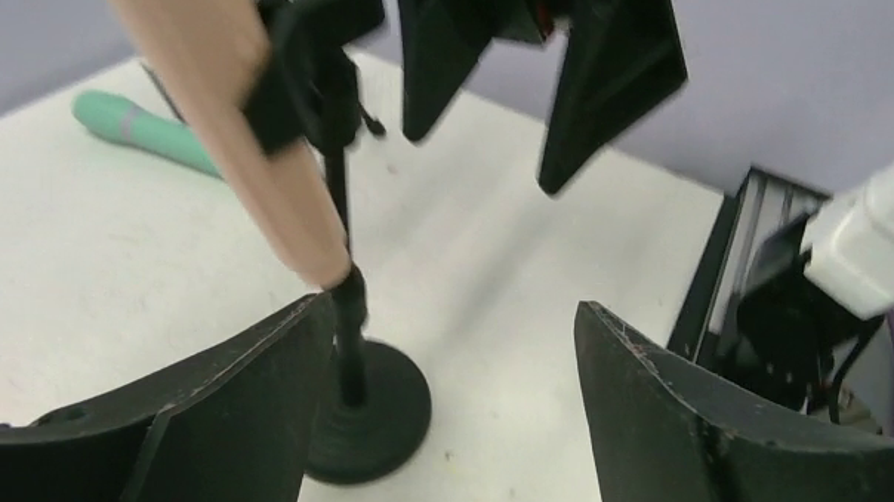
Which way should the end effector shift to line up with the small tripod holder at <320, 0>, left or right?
Pretty sure it's left.
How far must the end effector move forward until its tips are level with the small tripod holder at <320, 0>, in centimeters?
Still 10.1 centimeters.
